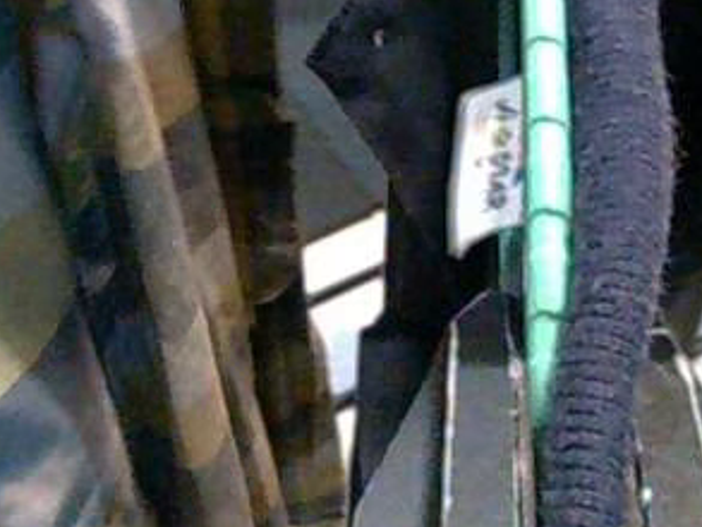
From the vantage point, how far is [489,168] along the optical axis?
0.11 m

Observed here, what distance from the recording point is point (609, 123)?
7.9 centimetres

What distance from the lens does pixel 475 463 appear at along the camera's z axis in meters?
0.07

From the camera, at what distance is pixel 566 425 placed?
7.2 cm

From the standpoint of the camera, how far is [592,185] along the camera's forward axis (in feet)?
0.25

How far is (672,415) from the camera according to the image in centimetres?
7.7

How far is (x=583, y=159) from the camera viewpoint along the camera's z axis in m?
0.08

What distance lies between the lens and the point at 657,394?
7.9 centimetres
